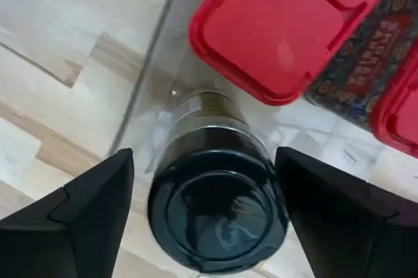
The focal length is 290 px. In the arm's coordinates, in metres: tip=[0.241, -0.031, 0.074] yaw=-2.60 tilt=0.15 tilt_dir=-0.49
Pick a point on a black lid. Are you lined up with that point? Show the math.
Black lid: pixel (218, 211)
Spot straight below the gripper: (212, 165)
Gap right in the image ≈ 0.002 m
Gap up in the image ≈ -0.003 m
Image right, in the arm's axes = (cos(yaw), sin(yaw)) = (cos(-2.60), sin(-2.60)) = (-0.857, -0.516)
Image up, in the arm's axes = (-sin(yaw), cos(yaw)) = (0.516, -0.857)
Move = gap right × image right + gap up × image up = 0.002 × (-0.857, -0.516) + (-0.003) × (0.516, -0.857) = (-0.003, 0.002) m
Target = tip + move = (0.241, -0.031) + (-0.003, 0.002) = (0.238, -0.029) m
Distance to move = √((-0.003)² + 0.002²) = 0.004 m
Lined up (within 0.02 m)? 0.004 < 0.02, so yes
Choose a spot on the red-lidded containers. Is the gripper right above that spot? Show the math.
Red-lidded containers: pixel (293, 16)
Spot straight below the gripper: (212, 165)
Gap right in the image ≈ 0.025 m
Gap up in the image ≈ 0.053 m
Image right, in the arm's axes = (cos(yaw), sin(yaw)) = (cos(-2.60), sin(-2.60)) = (-0.857, -0.516)
Image up, in the arm's axes = (-sin(yaw), cos(yaw)) = (0.516, -0.857)
Move = gap right × image right + gap up × image up = 0.025 × (-0.857, -0.516) + 0.053 × (0.516, -0.857) = (0.006, -0.058) m
Target = tip + move = (0.241, -0.031) + (0.006, -0.058) = (0.247, -0.089) m
Distance to move = √(0.006² + (-0.058)²) = 0.058 m
Lined up (within 0.02 m)? 0.058 ≥ 0.02, so no
